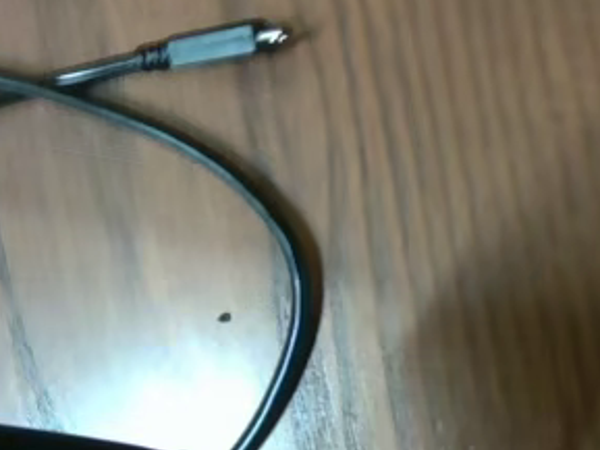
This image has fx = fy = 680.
* **depth of pixel (5, 291):** 176 mm.
* **how much farther pixel (5, 100) is than pixel (414, 229):** 27 mm.
* **3D distance between pixel (422, 397) and pixel (5, 100):** 124 mm.
* **depth at pixel (324, 349):** 156 mm.
* **point-to-point distance pixel (5, 291)–pixel (324, 349):** 80 mm.
